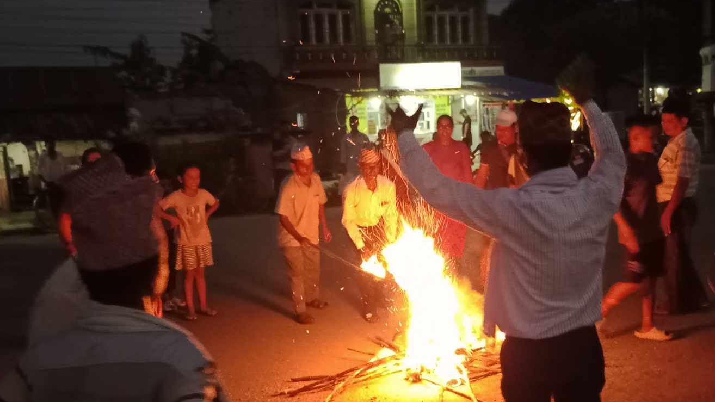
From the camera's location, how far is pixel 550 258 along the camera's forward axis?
282 cm

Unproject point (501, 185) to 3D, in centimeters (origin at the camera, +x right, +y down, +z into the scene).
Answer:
(156, -16, 812)

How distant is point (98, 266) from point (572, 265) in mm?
1772

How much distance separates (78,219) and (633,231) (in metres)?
5.19

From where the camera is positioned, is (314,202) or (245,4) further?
(245,4)

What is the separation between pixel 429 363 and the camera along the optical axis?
225 inches

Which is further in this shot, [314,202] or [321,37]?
[321,37]

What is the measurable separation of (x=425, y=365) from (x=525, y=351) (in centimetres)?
292

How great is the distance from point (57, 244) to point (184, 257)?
7.61 metres

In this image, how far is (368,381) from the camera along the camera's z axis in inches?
227

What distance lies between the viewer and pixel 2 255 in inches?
542

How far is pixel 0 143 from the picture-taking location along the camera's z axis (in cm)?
2200

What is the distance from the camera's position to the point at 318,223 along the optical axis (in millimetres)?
7912

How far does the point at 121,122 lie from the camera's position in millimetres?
23580

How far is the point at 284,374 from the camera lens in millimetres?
6179

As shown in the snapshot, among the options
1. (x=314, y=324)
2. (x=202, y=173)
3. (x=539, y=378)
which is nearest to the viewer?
(x=539, y=378)

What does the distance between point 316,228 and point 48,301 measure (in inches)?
239

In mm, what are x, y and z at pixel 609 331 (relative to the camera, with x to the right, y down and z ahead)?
(2255, 1165, 6644)

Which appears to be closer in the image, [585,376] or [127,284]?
[127,284]

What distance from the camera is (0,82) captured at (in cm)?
2496

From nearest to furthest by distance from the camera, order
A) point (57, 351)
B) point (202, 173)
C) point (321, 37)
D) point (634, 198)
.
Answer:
point (57, 351) < point (634, 198) < point (202, 173) < point (321, 37)

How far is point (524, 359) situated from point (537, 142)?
32.6 inches

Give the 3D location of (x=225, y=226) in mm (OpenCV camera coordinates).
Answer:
(-2619, 519, 15439)
